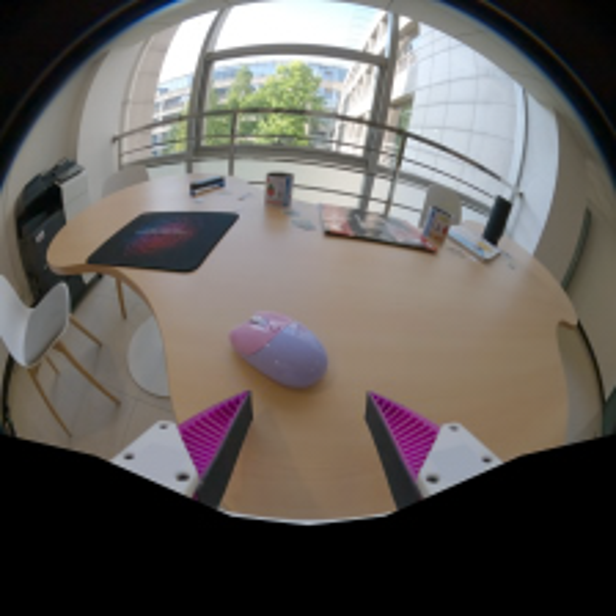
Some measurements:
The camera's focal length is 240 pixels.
**Distance from camera to pixel 411,251: does it exceed 20 centimetres?**
Yes.

**is the camera less than 100 centimetres away from pixel 455,138**
No.

**Pixel 422,446 or pixel 468,160: which one is farther away from the camera?**
Pixel 468,160.

**Based on this photo, what's the distance between pixel 455,138 and pixel 422,446, in cm?**
229.6 centimetres.

